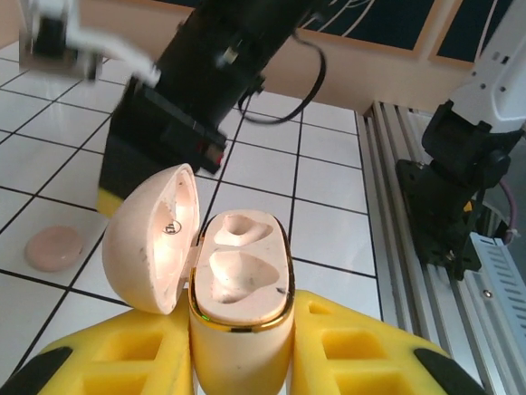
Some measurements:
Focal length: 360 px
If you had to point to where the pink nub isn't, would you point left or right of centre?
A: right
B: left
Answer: A
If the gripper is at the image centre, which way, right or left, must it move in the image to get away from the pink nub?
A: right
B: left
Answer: A
